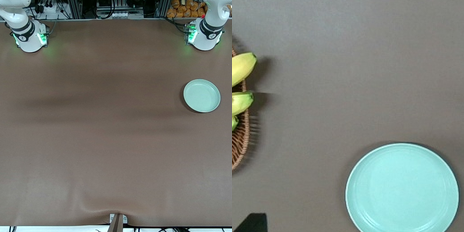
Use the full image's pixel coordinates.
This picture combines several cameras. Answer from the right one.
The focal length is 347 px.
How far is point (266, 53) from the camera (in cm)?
59.8
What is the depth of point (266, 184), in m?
0.641
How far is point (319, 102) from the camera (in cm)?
61.0
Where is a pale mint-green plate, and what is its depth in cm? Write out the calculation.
Position in the image: (402, 182)
Opposite edges: (345, 196), (458, 196)
Size in the image = 458 - 345 = 113 px
Real size ≈ 20.1 cm
Distance = focal length × real size / size in the image = 347 × 20.1 / 113 = 61.7 cm
